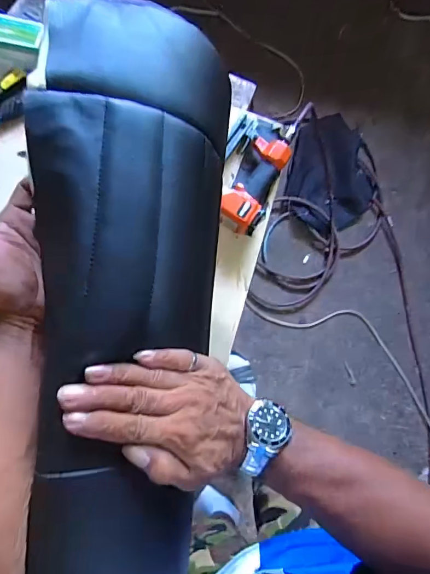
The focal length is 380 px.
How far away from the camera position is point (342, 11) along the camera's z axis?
1.336 metres

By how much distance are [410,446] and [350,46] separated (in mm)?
1373

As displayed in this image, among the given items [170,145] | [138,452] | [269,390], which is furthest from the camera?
[269,390]

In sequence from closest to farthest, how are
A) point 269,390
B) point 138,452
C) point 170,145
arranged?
point 138,452 → point 170,145 → point 269,390

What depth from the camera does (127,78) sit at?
310mm

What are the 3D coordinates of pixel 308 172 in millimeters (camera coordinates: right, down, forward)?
(316, -387, 1305)

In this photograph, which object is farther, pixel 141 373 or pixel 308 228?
pixel 308 228

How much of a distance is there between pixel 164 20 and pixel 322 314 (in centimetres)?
105.2

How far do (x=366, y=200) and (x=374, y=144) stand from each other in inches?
10.16

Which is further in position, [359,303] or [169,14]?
[359,303]

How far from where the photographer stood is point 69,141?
298 millimetres

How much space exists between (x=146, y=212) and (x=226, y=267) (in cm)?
44.7

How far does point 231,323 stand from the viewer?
2.409ft

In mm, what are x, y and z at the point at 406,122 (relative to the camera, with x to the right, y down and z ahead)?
(698, -596, 1400)

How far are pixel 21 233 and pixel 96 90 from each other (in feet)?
0.452

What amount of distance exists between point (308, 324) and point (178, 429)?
3.321ft

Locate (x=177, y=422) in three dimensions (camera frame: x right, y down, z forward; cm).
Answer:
(-2.9, 10.5, 30.1)

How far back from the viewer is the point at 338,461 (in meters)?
0.334

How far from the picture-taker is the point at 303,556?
486 mm

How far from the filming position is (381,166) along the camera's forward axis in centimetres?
142.0

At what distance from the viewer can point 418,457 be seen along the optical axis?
1207mm

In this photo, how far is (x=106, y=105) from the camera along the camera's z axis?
304 mm

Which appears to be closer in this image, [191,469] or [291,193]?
[191,469]
